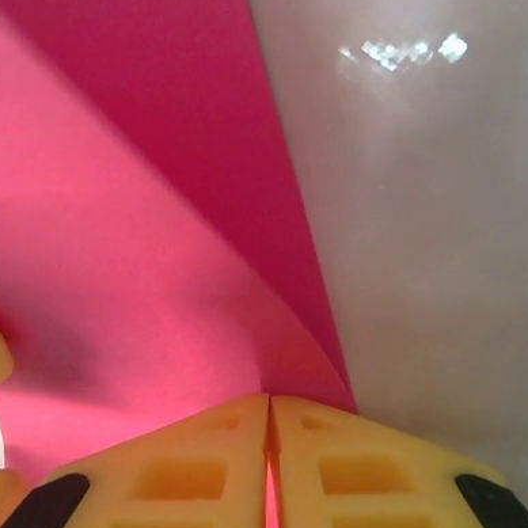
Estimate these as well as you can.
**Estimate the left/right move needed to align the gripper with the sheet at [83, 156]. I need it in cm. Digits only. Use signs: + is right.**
-3.1

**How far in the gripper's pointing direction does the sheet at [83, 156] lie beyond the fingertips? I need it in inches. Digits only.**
0.5

